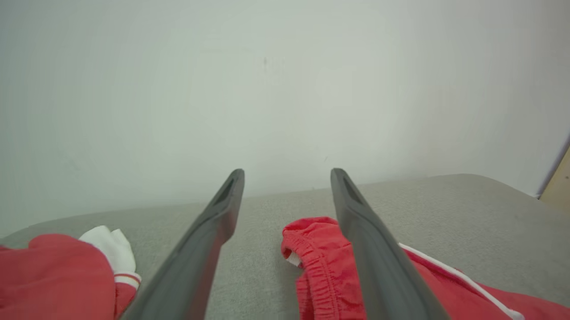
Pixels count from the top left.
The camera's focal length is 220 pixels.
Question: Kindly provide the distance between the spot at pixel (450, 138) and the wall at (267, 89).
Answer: 61.9cm.

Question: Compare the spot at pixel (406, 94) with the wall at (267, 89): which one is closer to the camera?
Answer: The wall at (267, 89).

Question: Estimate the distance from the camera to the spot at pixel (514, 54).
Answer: 64.6cm.

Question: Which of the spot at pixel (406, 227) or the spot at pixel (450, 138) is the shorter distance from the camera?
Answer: The spot at pixel (406, 227).

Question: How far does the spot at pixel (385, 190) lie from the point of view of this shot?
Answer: 46.5cm.

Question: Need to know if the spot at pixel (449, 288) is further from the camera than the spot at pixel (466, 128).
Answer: No.

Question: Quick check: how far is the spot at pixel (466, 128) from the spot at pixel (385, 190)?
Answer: 47.5cm.

